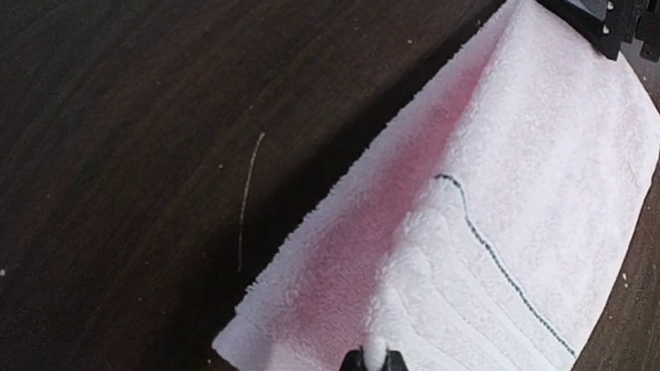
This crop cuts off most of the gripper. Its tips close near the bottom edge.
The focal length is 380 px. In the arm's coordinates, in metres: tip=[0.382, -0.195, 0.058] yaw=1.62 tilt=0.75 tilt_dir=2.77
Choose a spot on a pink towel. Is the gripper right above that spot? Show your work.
Pink towel: at (466, 247)
Going straight down, the gripper lands at: (335, 341)
Error right in the image: about 0.057 m
Error up in the image: about 0.036 m
Image right, in the arm's axes = (cos(yaw), sin(yaw)) = (cos(1.62), sin(1.62)) = (-0.049, 0.999)
Image up, in the arm's axes = (-sin(yaw), cos(yaw)) = (-0.999, -0.049)
Move = error right * image right + error up * image up = 0.057 * (-0.049, 0.999) + 0.036 * (-0.999, -0.049) = (-0.039, 0.055) m
Goal = tip + move = (0.382, -0.195) + (-0.039, 0.055) = (0.343, -0.140) m
Distance to move = sqrt((-0.039)^2 + 0.055^2) = 0.067 m
Lined up (within 0.02 m)? 0.067 >= 0.02, so no
